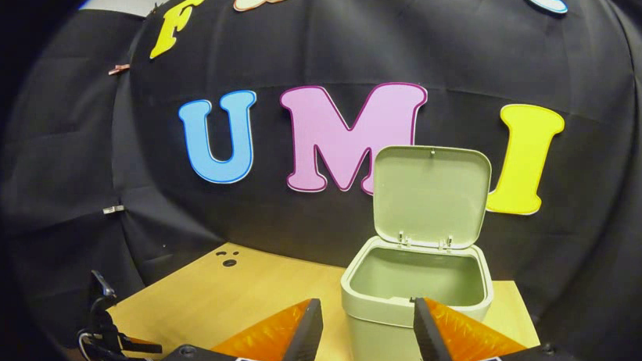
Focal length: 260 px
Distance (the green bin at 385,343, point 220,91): 79.7 cm.
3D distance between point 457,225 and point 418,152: 15.4 cm.
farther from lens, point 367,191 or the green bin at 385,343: Point 367,191.
